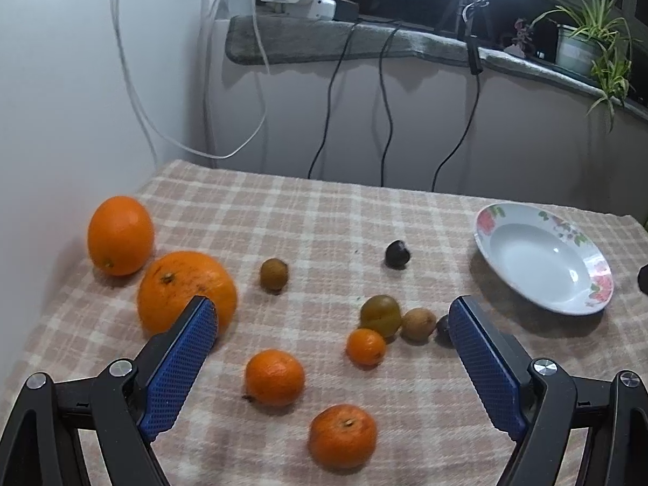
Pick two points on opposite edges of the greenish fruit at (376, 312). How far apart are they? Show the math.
Actual size ≈ 3.2 cm
Endpoints: (362, 305), (401, 326)
Apparent size = sqrt((401 - 362)^2 + (326 - 305)^2) = 44 px
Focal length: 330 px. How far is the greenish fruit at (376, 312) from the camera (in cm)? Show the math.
Depth = focal length * actual size / apparent size = 330 * 3.2 / 44 = 24.0 cm
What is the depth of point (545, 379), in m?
0.061
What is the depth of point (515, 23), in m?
0.997
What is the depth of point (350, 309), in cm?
25.7
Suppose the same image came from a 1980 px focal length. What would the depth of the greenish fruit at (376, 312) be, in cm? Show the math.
Depth = focal length * actual size / apparent size = 1980 * 3.2 / 44 = 144.0 cm
